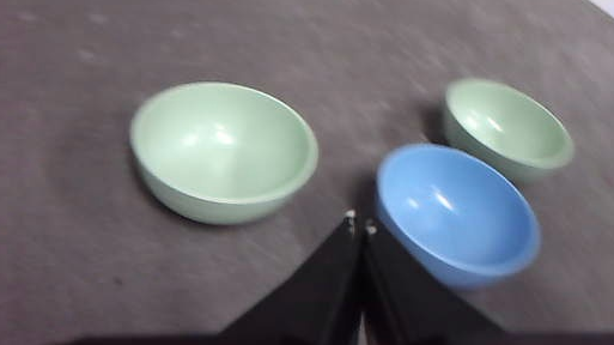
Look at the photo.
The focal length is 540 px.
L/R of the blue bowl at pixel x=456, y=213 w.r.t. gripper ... Right
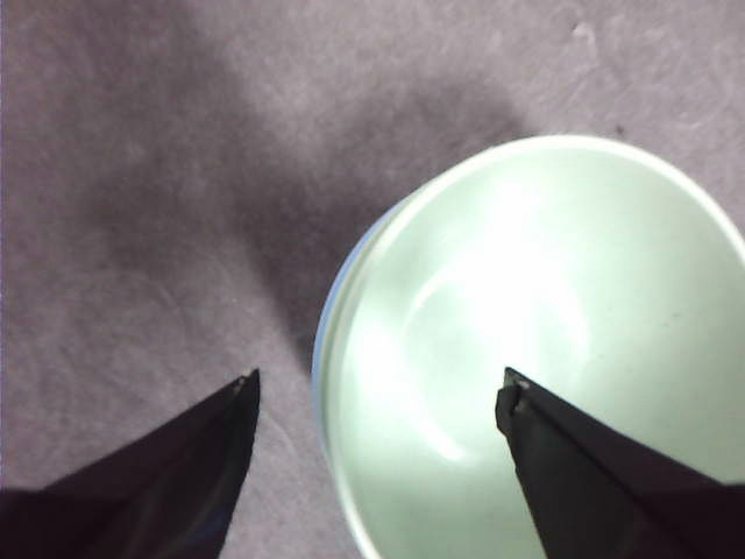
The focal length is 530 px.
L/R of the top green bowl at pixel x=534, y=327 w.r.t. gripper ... Right
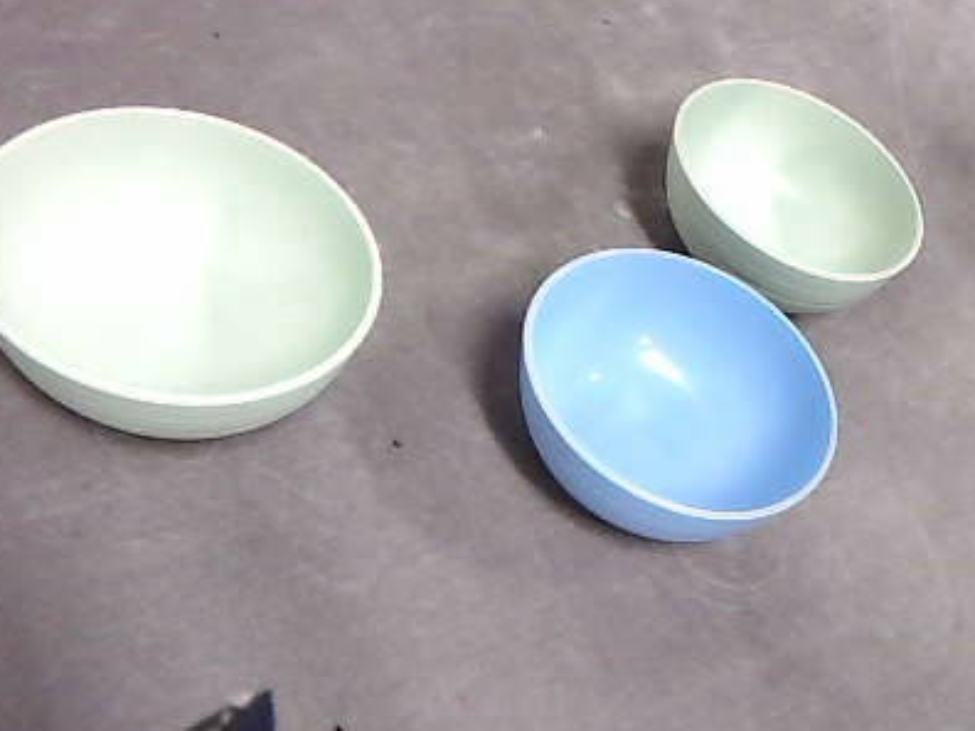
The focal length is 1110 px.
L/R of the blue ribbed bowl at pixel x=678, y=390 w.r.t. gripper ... Right
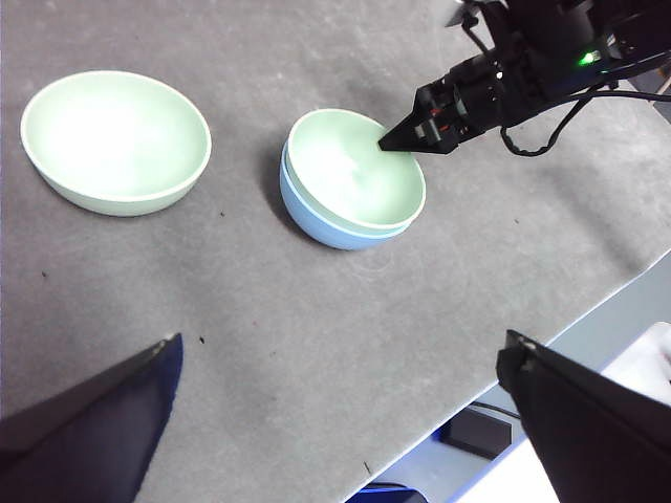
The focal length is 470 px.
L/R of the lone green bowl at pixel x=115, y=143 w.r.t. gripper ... Left
